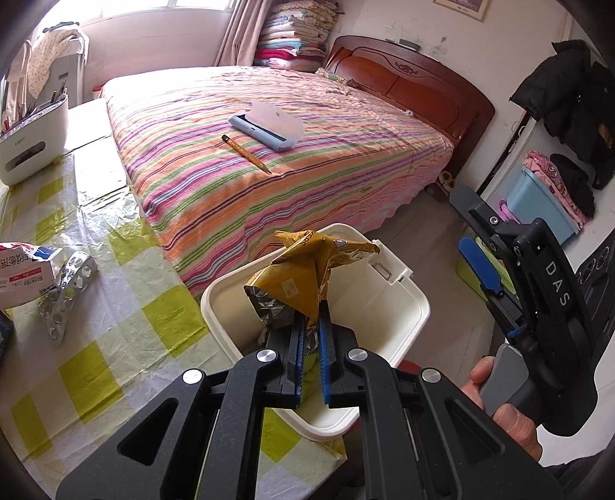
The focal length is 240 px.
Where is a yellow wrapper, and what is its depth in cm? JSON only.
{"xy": [295, 280], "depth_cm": 10.2}
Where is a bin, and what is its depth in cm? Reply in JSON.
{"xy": [374, 297], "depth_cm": 31.9}
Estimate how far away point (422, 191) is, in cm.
168.7
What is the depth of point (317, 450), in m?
0.13
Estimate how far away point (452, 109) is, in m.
1.41
